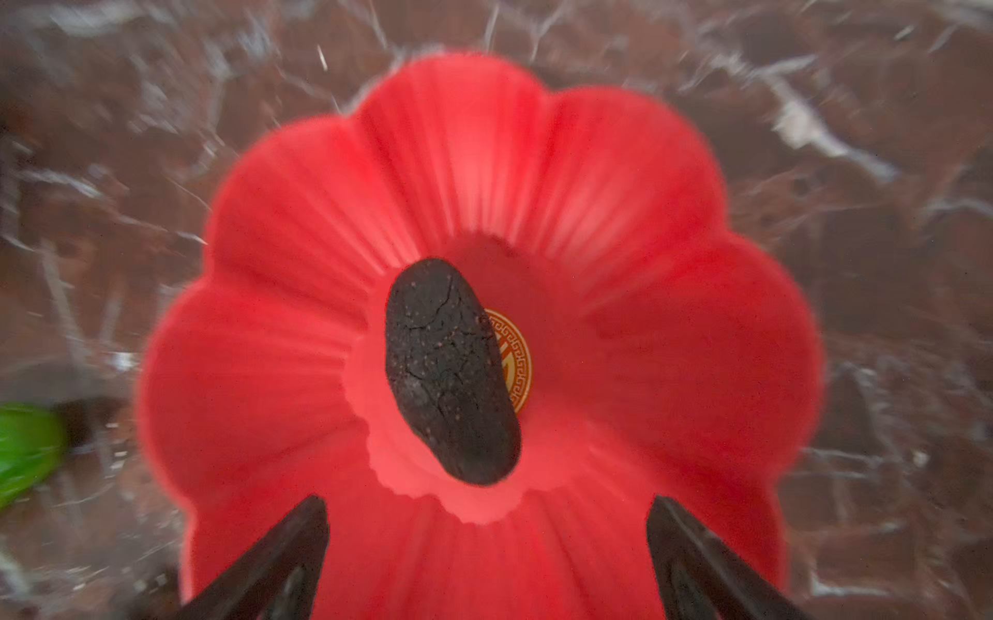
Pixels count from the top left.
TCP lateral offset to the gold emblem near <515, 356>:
Right 2 centimeters.
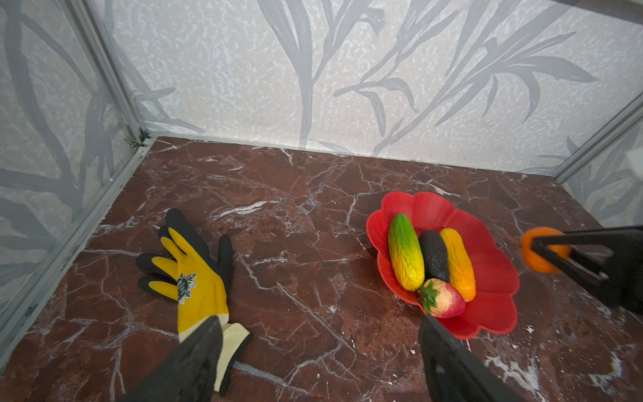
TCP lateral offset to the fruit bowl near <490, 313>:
Right 26 centimeters.
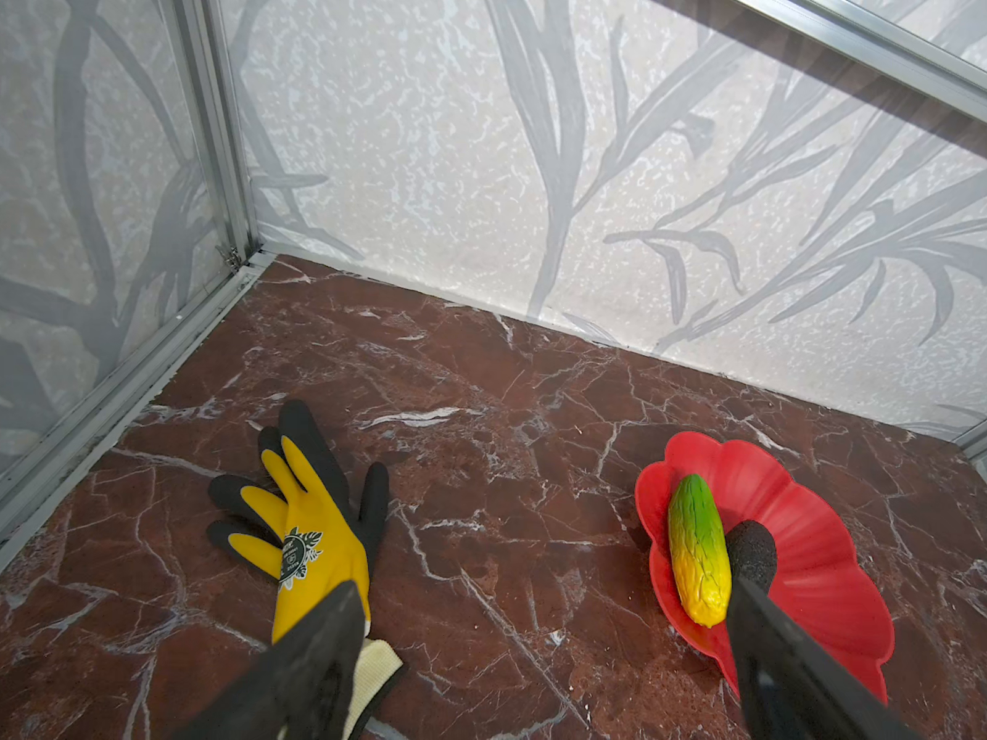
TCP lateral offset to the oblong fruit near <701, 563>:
Right 14 centimeters.
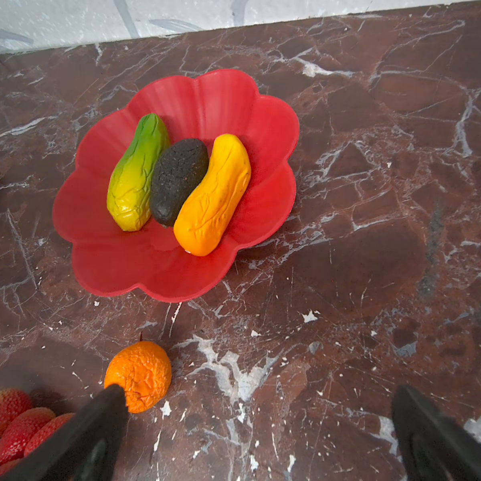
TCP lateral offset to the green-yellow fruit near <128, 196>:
Left 13 centimeters.
